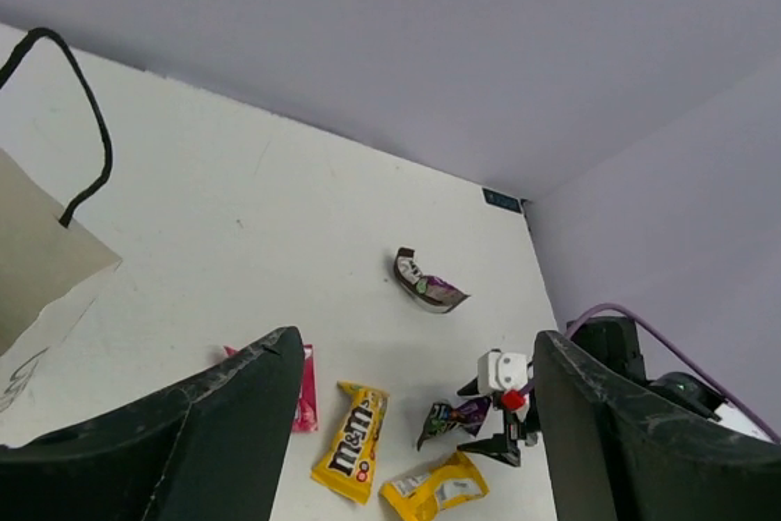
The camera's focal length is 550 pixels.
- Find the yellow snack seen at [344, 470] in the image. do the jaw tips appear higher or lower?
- In the image, the jaw tips appear higher than the yellow snack seen at [344, 470].
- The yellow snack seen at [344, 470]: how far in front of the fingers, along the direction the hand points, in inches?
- About 4.7 inches along the axis.
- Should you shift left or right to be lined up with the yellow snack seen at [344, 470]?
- Should be left.
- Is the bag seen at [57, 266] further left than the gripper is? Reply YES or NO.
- YES.
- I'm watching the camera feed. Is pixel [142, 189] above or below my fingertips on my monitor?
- Pixel [142, 189] appears above the fingertips in the shot.
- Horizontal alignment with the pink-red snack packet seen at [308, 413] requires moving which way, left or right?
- Left, I think.
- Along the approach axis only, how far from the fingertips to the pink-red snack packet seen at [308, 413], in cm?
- The pink-red snack packet seen at [308, 413] is 16.6 centimetres ahead.
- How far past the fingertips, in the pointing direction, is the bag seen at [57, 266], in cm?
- 8.7 centimetres in the pointing direction.
